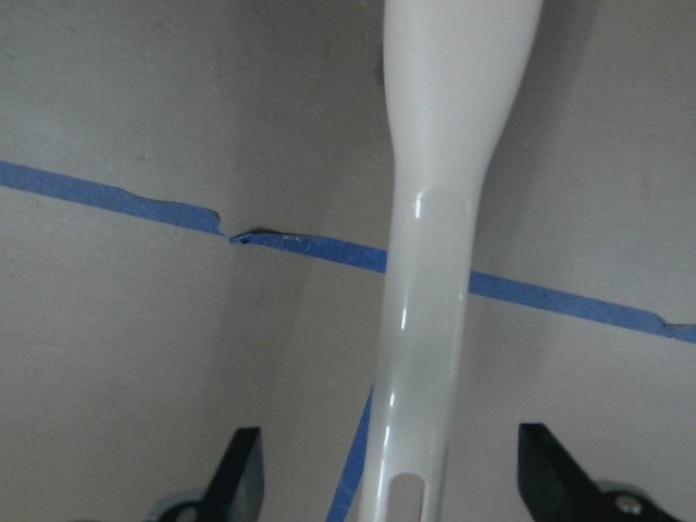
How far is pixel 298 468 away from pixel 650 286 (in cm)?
18.2

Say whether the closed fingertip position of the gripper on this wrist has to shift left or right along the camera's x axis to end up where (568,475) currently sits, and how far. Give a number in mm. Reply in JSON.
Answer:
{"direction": "right", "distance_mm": 39}

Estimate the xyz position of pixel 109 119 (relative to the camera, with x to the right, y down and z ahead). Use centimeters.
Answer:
(-8.7, -5.2, 18.2)

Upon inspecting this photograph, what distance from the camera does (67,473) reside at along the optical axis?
0.841ft

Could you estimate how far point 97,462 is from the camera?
0.253m

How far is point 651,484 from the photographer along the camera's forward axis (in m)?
0.255

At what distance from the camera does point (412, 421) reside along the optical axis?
0.502 ft

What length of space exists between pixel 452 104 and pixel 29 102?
0.151 meters

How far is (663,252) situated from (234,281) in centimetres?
17.4

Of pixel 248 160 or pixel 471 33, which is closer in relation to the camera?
pixel 471 33

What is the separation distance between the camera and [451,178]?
5.25 inches

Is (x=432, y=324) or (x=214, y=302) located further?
(x=214, y=302)

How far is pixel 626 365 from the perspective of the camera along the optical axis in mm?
225

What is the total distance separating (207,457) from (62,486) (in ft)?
0.265

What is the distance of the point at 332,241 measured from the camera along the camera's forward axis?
201 mm

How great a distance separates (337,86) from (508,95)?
0.068 meters

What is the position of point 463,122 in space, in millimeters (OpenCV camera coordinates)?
(29, -36, 129)

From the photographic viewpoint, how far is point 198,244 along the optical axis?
20.2 cm

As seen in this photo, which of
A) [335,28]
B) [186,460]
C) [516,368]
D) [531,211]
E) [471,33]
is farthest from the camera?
[186,460]

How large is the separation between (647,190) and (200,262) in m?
0.176

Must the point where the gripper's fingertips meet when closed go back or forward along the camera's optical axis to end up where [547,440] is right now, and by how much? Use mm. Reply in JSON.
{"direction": "back", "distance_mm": 26}

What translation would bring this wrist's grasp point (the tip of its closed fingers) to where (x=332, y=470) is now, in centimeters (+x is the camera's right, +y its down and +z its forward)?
(-2.1, 4.6, 9.3)

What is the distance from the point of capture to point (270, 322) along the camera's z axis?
217 mm

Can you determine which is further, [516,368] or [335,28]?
[516,368]

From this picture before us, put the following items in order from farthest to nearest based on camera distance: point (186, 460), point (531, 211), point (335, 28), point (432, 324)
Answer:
point (186, 460)
point (531, 211)
point (335, 28)
point (432, 324)

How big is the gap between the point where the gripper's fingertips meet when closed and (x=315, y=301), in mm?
72

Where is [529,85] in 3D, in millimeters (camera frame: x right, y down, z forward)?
(62, -61, 174)
